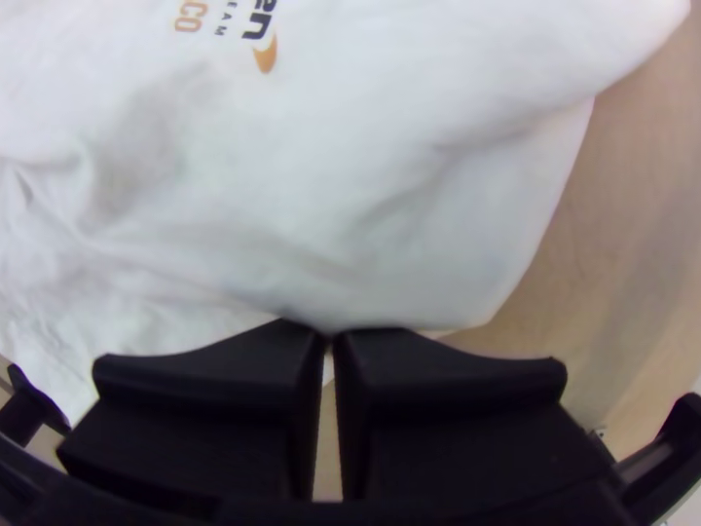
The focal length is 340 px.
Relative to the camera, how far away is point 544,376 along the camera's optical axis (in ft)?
0.135

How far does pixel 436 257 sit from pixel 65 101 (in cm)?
13.7

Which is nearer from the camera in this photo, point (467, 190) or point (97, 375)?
point (97, 375)

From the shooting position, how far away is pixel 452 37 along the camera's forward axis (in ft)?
0.246

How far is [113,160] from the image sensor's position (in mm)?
83

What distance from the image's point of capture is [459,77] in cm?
7.7

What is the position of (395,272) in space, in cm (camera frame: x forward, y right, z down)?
(9.3, 1.3, 0.3)

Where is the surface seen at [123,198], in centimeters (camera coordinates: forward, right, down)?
(8.8, -7.3, -1.9)

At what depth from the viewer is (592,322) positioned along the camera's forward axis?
0.135 meters

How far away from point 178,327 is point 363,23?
0.384 feet

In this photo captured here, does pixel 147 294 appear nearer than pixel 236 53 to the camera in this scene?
No

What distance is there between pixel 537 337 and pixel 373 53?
0.132m

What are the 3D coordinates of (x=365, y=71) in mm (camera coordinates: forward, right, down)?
(79, 5, -51)

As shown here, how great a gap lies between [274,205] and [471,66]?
0.221 ft

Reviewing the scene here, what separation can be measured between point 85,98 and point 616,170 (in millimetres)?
209

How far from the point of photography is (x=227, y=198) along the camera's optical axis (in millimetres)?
88

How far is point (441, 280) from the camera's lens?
0.315 ft

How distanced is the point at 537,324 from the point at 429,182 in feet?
0.294

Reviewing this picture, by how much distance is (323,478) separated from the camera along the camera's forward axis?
15.7cm

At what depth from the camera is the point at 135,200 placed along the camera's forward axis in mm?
89

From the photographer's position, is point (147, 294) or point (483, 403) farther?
point (147, 294)
